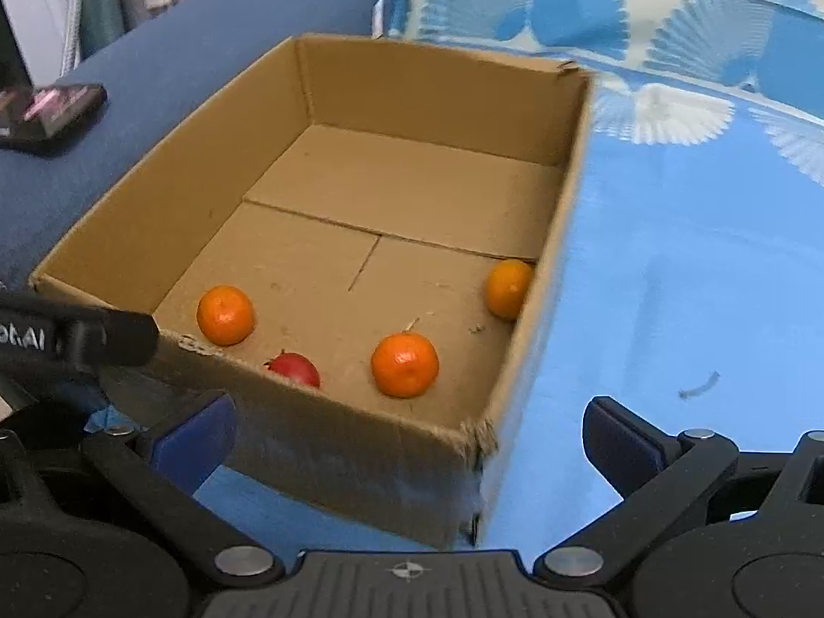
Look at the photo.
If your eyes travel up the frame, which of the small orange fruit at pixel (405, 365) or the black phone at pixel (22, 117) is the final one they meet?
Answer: The black phone
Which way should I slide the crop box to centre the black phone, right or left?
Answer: Left
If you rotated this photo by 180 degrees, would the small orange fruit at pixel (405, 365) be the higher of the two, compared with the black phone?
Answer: Yes
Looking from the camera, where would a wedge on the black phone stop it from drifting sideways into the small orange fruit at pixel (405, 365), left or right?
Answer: Right
